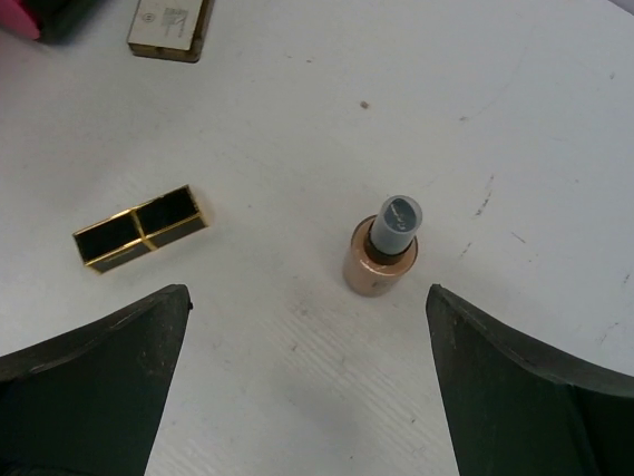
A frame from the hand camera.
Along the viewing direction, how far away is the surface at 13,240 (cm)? 28
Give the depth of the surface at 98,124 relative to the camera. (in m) 0.31
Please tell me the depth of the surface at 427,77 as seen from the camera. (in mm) 333
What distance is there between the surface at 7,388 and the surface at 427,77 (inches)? 13
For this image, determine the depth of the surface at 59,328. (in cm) 26
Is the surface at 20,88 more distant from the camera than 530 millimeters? Nope.
